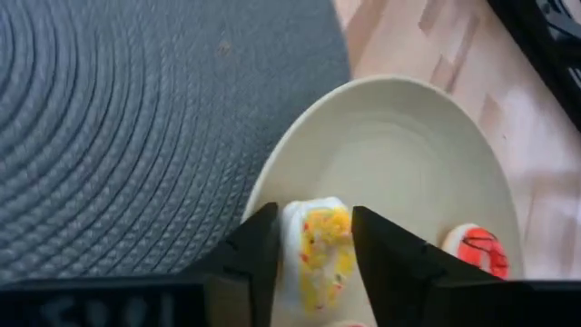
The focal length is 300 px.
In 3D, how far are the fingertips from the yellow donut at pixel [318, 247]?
approx. 0.016 meters
